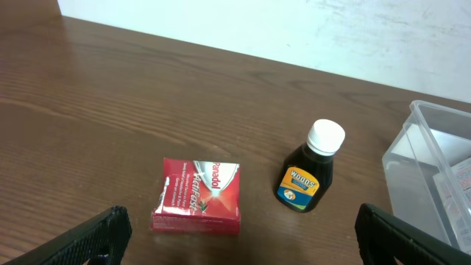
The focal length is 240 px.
If someone crossed the white cap at (326, 137) over to the gripper's opposite side, would it move left or right as seen by the camera?
Answer: Left
In a vertically flipped version of this photo, is the tray at (412, 159) on the right or left?
Answer: Right
